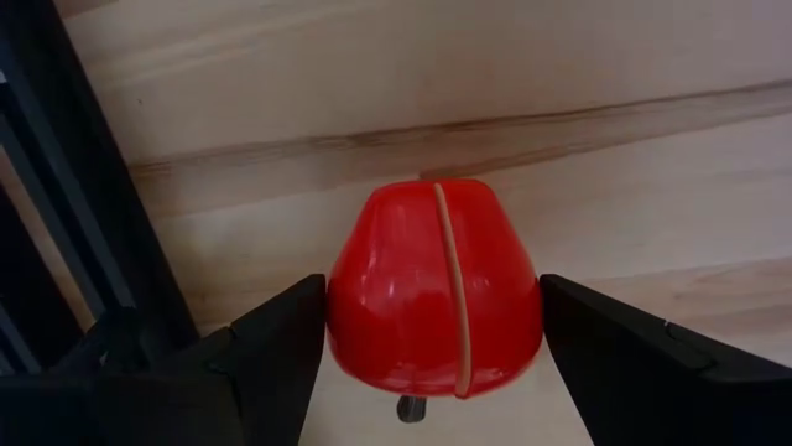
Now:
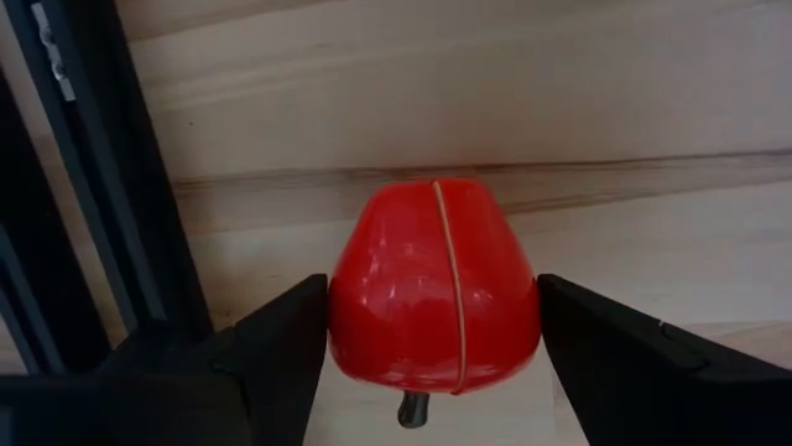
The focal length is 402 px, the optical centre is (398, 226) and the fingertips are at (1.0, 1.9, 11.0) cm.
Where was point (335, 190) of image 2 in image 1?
[301, 160]
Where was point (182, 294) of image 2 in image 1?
[150, 279]
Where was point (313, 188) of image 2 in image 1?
[278, 161]
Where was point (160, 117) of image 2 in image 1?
[105, 97]
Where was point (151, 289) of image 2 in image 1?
[116, 276]
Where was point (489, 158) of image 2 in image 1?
[464, 116]
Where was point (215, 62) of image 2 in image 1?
[158, 32]
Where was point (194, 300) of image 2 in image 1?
[166, 285]
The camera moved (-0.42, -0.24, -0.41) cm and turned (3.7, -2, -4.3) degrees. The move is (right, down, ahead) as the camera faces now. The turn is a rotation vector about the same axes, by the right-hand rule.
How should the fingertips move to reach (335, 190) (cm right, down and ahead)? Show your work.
Match in image 1: (301, 160)
Lens distortion: small, but the parallax is too slight for a reliable depth
Depth: about 13.7 cm
Right of the camera = (x - centre x) * depth / focal length = (335 - 398) * 13.7 / 402 = -2.1 cm
Down from the camera = (y - centre y) * depth / focal length = (190 - 226) * 13.7 / 402 = -1.2 cm
Offset = (right, down, depth) - fingertips = (-2.1, -1.2, 13.7) - (1.0, 1.9, 11.0) = (-3.1, -3.1, 2.7) cm
Between the fingers? no
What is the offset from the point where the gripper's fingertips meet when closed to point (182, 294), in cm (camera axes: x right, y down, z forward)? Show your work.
Match in image 1: (150, 279)
Lens distortion: small
Without the rotation = (150, 279) rotated by (-3.7, 2, 4.3) degrees = (163, 286)
Shift in x = 163 - 182 = -19 px
Pixels from centre = 163 - 398 = -235 px
Depth = (focal length * move right - pixels from centre * move ahead) / shift = (402 * (-0.42) - (-235) * (-0.41)) / (-19) = (-168.84 - 96.35) / (-19) = -265.19 / (-19) = 14.0 cm
Right of the camera = (x - centre x) * depth / focal length = (182 - 398) * 14.0 / 402 = -7.5 cm
Down from the camera = (y - centre y) * depth / focal length = (294 - 226) * 14.0 / 402 = 2.4 cm
Offset = (right, down, depth) - fingertips = (-7.5, 2.4, 14.0) - (1.0, 1.9, 11.0) = (-8.5, 0.5, 3.0) cm
Between the fingers? no
